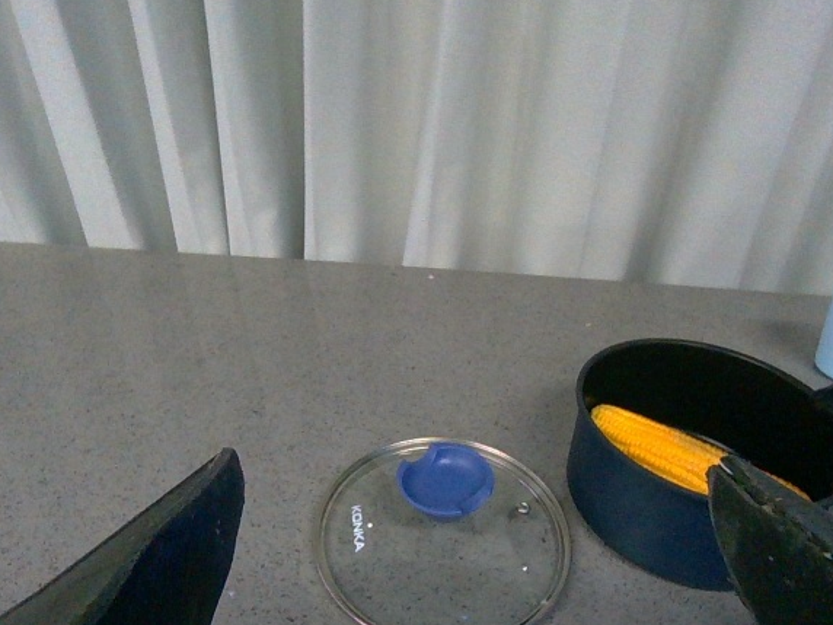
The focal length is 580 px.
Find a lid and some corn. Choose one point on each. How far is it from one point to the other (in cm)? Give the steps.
Lid: pixel (441, 545), depth ≈ 37.9 cm
Corn: pixel (666, 450), depth ≈ 36.6 cm
Difference in the image plane ≈ 15.5 cm
Depth difference = 37.9 - 36.6 = 1.3 cm
Total distance = √(difference in the image plane² + depth difference²) = √(15.5² + 1.3²) = 15.6 cm
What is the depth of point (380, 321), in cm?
63.5
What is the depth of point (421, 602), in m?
0.343
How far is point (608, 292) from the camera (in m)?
0.705
